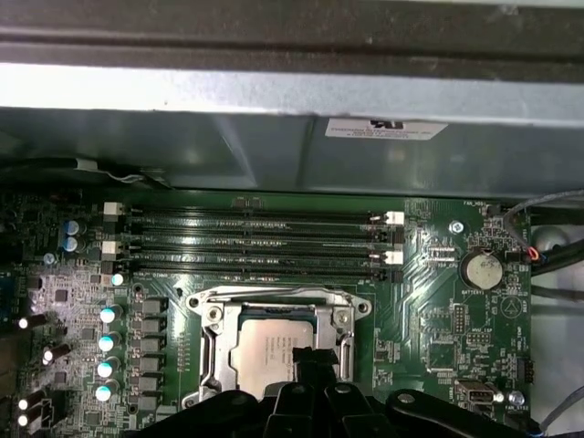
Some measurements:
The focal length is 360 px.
[INFO] closer one (the point at (499, 389), the point at (361, 51)): the point at (361, 51)
[INFO] camera-to-point at (357, 244) distance: 20.1cm
[INFO] real distance the point at (2, 230) to the point at (499, 389): 29.0cm
[INFO] range to the point at (566, 162): 12.4cm
